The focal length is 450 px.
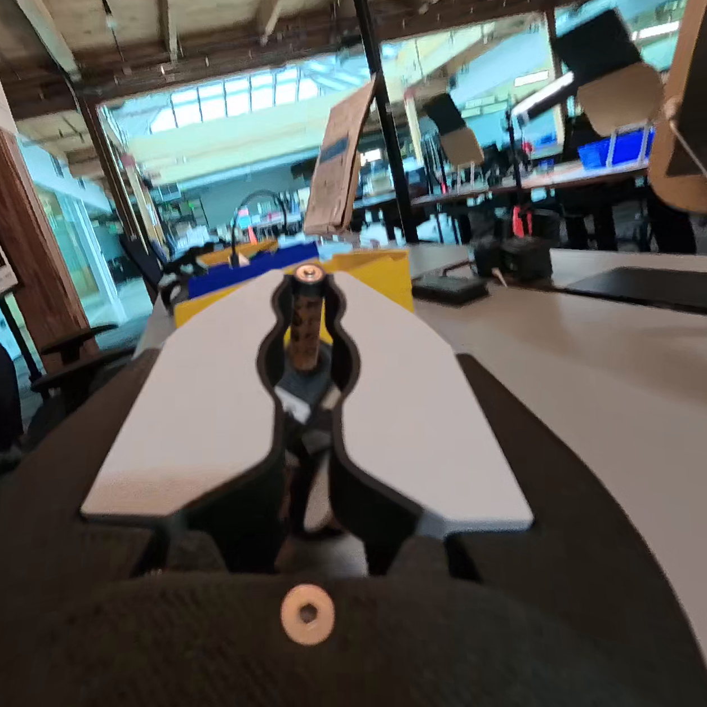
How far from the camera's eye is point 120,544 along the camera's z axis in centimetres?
6.1

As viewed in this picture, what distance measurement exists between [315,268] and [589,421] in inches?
11.05

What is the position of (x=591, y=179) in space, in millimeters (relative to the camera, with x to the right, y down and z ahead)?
(932, -708, 1839)

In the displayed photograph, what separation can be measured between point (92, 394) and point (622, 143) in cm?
217.9

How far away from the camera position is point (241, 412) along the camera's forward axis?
81 mm

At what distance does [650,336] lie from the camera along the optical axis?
1.447 ft

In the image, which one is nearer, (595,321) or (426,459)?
(426,459)

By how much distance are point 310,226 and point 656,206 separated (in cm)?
160.7

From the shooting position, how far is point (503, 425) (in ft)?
0.278

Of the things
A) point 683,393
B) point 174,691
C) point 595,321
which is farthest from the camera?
point 595,321

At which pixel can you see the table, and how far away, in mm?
(589, 404), 361 mm

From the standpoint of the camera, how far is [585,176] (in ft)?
6.158

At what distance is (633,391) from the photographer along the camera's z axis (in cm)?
36.4

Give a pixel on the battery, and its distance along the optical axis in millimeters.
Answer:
(305, 322), 140 millimeters

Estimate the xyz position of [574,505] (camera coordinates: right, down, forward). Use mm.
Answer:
(32, 22, 74)

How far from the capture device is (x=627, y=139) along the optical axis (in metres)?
1.906

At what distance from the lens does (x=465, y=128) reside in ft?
8.579

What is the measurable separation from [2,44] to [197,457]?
6329 mm
